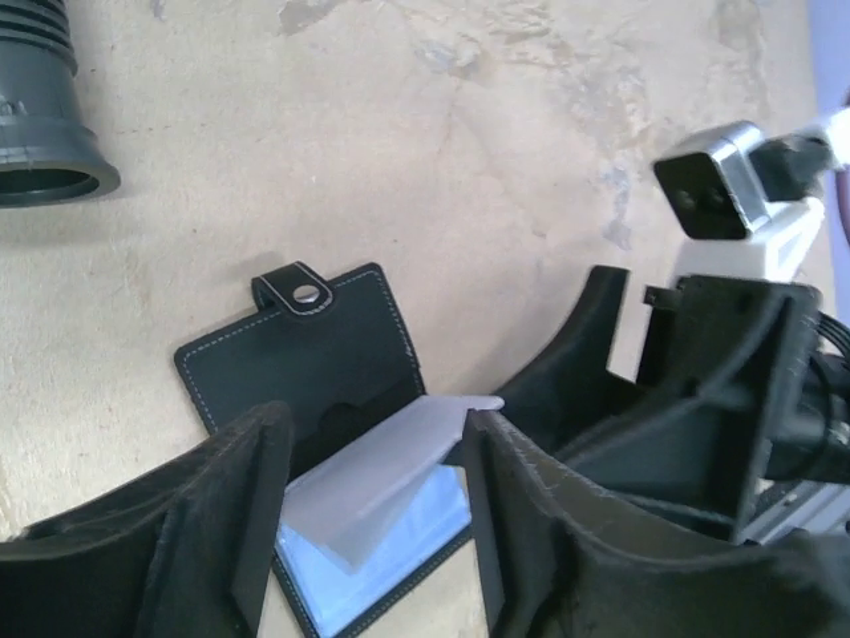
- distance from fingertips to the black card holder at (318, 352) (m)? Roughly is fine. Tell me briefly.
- It measures 0.11 m.
